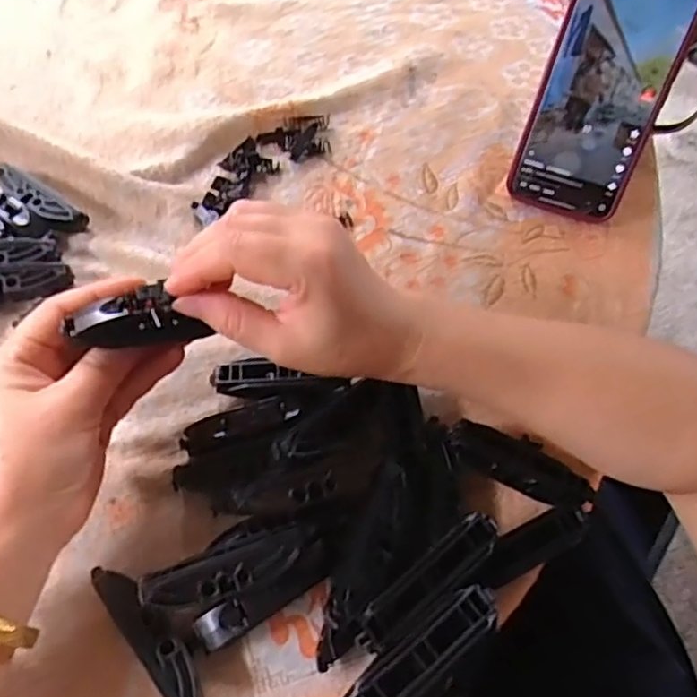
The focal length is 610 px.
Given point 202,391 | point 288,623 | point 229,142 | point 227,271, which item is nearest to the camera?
point 227,271

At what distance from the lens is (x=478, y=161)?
433mm

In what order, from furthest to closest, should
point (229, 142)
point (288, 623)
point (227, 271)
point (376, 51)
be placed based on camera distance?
point (376, 51) → point (229, 142) → point (288, 623) → point (227, 271)

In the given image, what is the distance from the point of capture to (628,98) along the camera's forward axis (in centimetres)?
36.7

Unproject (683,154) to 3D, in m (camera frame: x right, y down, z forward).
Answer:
(0.615, -0.357, 1.105)

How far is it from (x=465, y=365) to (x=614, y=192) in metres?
0.18

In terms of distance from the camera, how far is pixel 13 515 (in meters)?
0.24

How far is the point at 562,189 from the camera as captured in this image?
40.4 centimetres

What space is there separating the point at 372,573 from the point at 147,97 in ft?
1.23

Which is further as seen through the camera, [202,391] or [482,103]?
[482,103]

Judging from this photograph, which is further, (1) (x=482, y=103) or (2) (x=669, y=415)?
(1) (x=482, y=103)

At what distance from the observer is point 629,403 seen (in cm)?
32.4

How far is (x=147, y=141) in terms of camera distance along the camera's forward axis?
0.42 meters

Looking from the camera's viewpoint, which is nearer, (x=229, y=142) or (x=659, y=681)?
(x=229, y=142)

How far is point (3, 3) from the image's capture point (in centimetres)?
49.3

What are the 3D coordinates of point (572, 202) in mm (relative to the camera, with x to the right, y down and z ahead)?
(151, -99, 406)

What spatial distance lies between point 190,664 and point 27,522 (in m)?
0.10

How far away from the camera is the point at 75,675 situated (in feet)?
0.93

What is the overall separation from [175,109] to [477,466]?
0.33 metres

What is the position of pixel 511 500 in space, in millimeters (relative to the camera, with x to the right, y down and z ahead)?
(88, 82, 332)

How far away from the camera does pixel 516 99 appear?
46.2 centimetres

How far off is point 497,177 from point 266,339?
0.23m

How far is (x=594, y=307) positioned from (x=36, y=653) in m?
0.36
